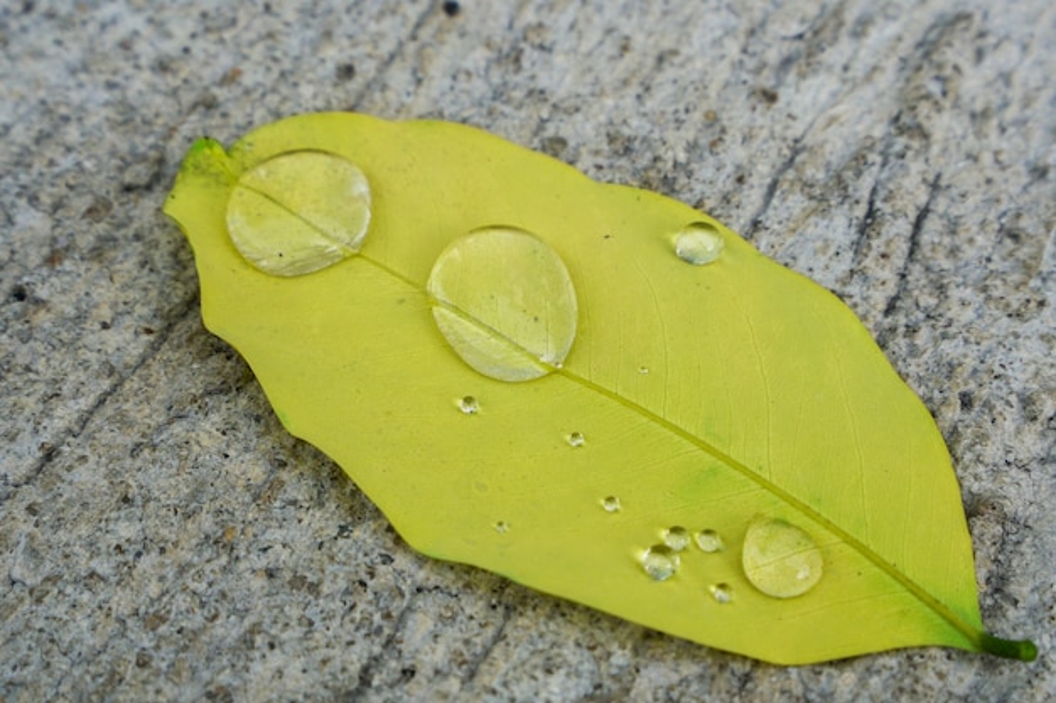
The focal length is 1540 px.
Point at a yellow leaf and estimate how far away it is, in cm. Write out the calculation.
Position in the image: (584, 390)
Edges: (179, 174), (1029, 646)
Apparent size = √((1029 − 179)² + (646 − 174)²) = 972 px
Physical size ≈ 6.5 cm
Distance from the camera = focal length × physical size ÷ apparent size = 1540 × 6.5 ÷ 972 = 10.3 cm
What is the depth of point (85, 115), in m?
0.126
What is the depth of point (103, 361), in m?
0.112
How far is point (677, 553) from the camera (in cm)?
9.8
